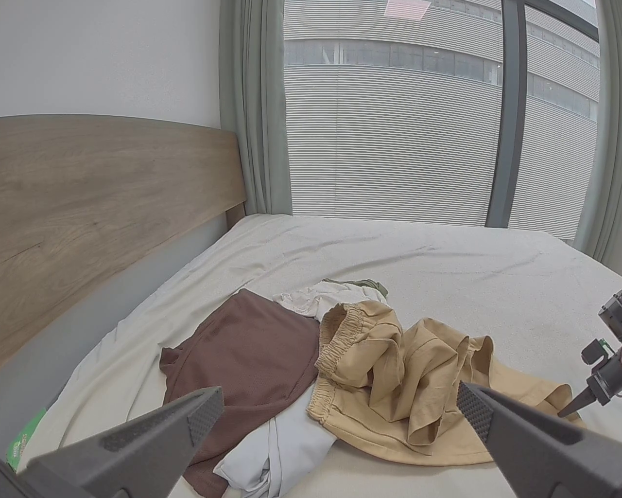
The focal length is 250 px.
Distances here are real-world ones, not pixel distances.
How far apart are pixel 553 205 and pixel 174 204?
2169 millimetres

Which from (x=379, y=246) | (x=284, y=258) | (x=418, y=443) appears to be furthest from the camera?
(x=379, y=246)

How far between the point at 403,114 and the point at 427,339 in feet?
4.614

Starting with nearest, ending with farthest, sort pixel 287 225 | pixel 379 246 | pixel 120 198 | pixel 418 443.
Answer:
pixel 418 443
pixel 120 198
pixel 379 246
pixel 287 225

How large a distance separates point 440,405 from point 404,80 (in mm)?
1592

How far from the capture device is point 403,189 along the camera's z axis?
145.8 cm

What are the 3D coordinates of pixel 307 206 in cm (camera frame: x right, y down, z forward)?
(-2.1, -25.8, 153.6)

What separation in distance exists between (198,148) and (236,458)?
1036mm

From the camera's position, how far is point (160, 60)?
712 millimetres

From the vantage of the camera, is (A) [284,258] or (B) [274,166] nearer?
(A) [284,258]

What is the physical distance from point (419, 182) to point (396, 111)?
44.7cm

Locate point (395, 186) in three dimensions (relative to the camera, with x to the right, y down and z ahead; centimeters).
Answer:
(50.9, -38.8, 145.7)

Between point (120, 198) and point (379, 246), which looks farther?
point (379, 246)

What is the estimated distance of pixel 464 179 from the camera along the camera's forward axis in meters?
1.404

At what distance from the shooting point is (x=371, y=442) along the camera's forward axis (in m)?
0.266

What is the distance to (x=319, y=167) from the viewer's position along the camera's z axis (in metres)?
1.463

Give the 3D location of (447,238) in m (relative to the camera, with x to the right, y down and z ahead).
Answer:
(0.650, -0.059, 1.103)

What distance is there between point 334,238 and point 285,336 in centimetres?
68.6

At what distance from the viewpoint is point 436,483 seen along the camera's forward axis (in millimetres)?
214

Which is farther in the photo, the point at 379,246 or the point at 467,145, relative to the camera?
the point at 467,145

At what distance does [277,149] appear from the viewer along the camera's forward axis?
131.3 centimetres

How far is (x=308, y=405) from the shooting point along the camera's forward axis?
0.300m

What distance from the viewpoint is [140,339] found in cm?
45.5
